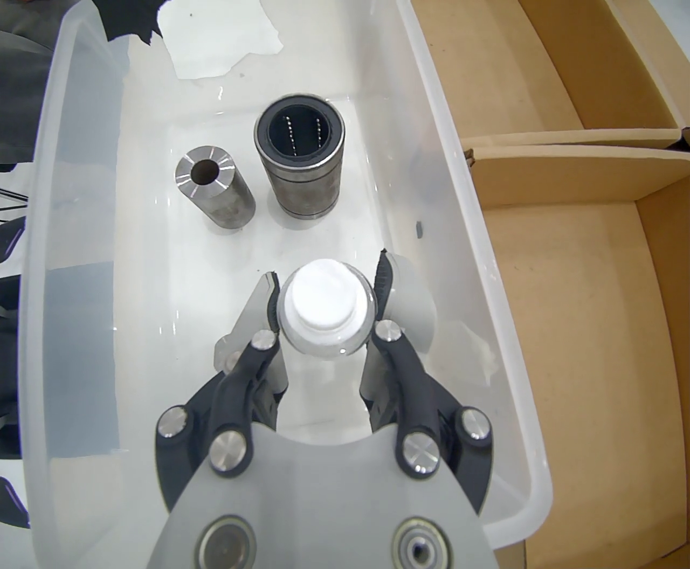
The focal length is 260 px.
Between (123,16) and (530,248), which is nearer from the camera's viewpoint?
(123,16)

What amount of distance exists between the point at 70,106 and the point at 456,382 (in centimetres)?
24.9

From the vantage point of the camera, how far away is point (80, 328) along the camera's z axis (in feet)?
0.394

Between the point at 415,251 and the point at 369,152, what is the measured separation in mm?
107

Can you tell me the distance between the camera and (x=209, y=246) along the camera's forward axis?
202mm

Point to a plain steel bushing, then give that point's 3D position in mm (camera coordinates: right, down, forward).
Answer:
[214,185], at (-74, -54, 157)

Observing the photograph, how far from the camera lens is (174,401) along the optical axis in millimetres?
180

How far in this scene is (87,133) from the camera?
0.138 m

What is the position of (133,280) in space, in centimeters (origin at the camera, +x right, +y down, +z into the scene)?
(-15.6, 0.5, 19.5)

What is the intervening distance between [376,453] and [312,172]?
130 millimetres

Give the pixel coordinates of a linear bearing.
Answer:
[299,157]

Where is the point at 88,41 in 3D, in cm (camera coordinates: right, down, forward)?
(-15.0, -14.2, 13.8)

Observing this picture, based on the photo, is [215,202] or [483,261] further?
[215,202]

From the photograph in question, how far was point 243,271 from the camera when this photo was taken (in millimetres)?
199

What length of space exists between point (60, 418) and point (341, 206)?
19.9 centimetres

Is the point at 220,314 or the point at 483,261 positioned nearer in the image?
the point at 483,261

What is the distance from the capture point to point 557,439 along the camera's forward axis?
17.2 cm

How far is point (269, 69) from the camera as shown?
0.633 feet

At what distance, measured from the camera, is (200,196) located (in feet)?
0.513
